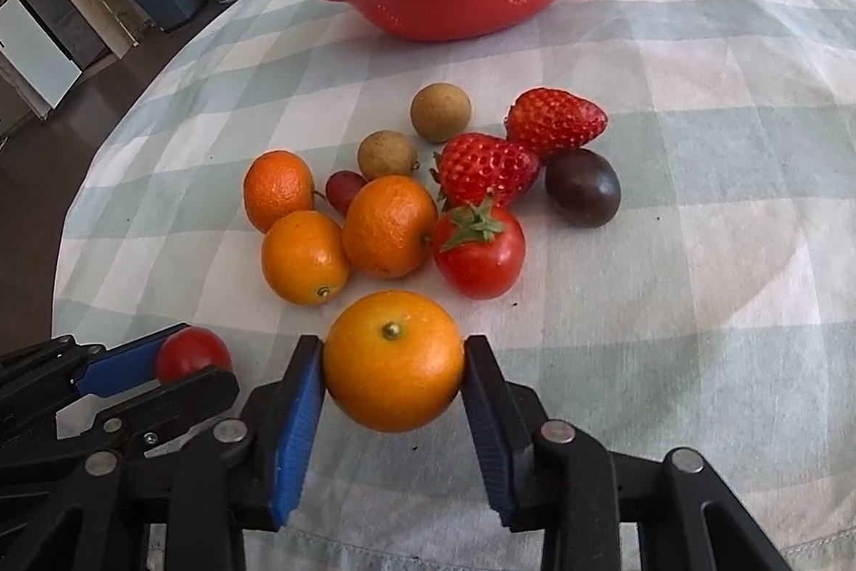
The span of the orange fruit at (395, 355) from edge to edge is 4cm.
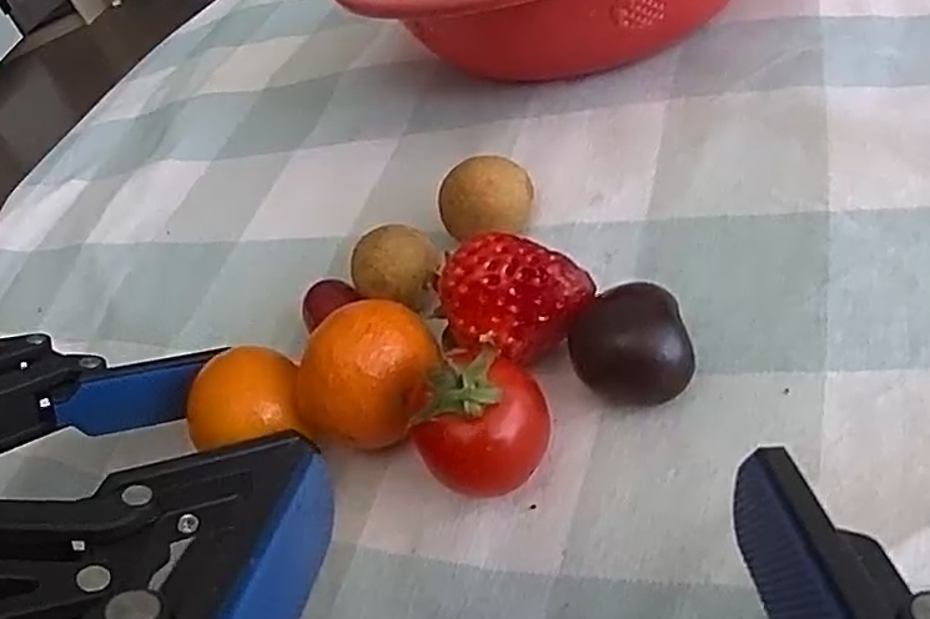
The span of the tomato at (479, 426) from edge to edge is 3cm.
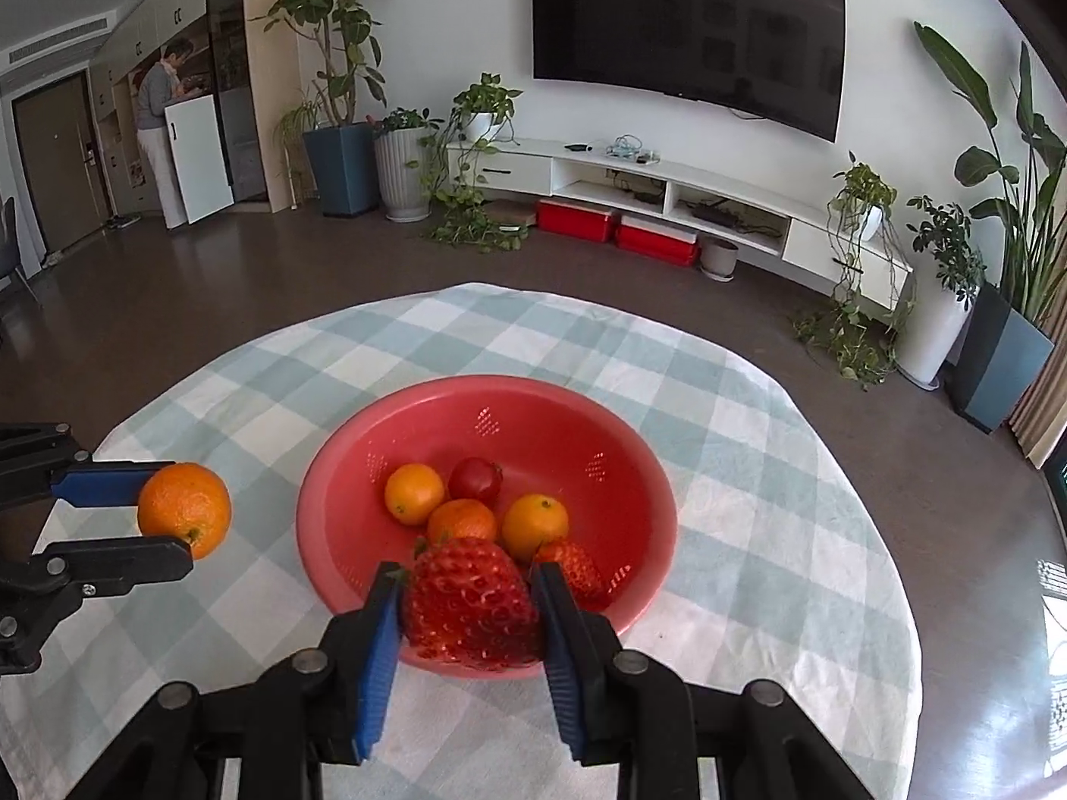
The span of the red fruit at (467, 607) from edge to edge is 3cm.
